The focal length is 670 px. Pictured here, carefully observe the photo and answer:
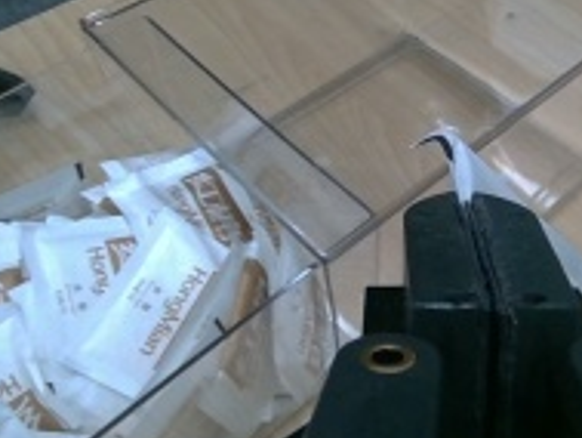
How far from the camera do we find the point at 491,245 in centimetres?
9.0

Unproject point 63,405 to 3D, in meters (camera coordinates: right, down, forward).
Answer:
(-0.074, 0.062, 0.240)

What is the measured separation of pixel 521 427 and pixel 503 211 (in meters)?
0.039

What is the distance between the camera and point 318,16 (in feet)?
1.216

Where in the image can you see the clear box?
(371,69)

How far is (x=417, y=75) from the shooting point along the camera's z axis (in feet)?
1.316

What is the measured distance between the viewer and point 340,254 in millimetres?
206

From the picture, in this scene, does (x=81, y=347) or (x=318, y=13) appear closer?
(x=81, y=347)

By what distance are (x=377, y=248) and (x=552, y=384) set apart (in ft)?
0.486

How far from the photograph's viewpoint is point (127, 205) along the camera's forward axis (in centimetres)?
29.3

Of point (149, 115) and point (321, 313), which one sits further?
point (149, 115)

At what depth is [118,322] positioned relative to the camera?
0.839ft

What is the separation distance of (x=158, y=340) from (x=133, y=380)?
0.63 inches

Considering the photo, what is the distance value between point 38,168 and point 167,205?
0.231ft

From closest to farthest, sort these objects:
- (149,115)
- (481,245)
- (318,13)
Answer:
(481,245)
(149,115)
(318,13)

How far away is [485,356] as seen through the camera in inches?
3.07

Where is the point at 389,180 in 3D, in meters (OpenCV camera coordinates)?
(0.054, -0.021, 0.357)

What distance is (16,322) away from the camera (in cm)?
24.4
